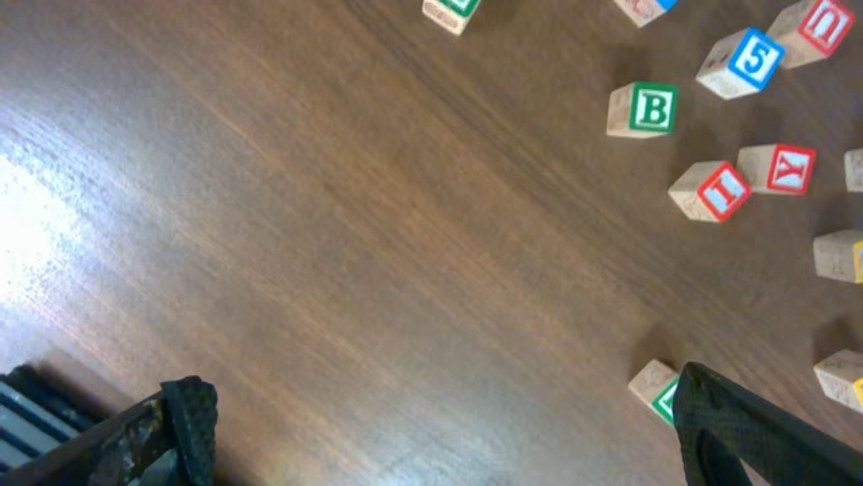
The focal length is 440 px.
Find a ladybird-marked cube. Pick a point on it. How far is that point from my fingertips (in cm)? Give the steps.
Where the fingertips would meet: at (427, 399), depth ≈ 9.5 cm
Ladybird-marked cube: at (745, 58), depth ≈ 27.8 cm
Ahead = object depth - fingertip depth = 27.8 - 9.5 = 18.3 cm
Right of the fingertips ≈ 20.2 cm
Down from the fingertips ≈ -15.3 cm
Distance = sqrt(ahead^2 + right^2 + down^2) = sqrt(18.3^2 + 20.2^2 + (-15.3)^2) = 31.3 cm
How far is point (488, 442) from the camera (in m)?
0.33
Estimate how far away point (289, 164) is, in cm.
29.5
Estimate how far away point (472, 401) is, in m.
0.33
